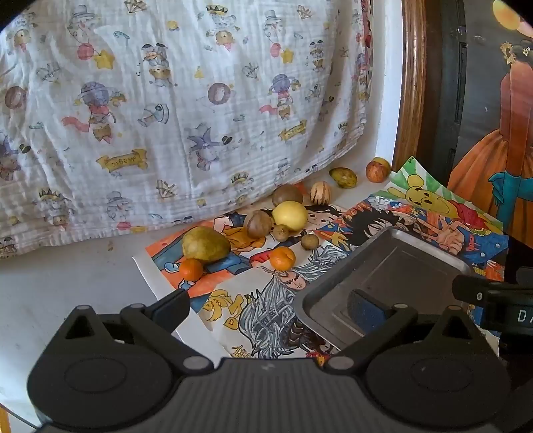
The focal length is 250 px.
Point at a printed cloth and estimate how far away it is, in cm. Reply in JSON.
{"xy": [182, 118], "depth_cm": 31.5}
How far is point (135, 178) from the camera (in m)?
0.31
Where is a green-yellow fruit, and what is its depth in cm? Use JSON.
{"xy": [202, 244], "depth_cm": 33.9}
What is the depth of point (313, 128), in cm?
47.7
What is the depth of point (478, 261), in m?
0.35
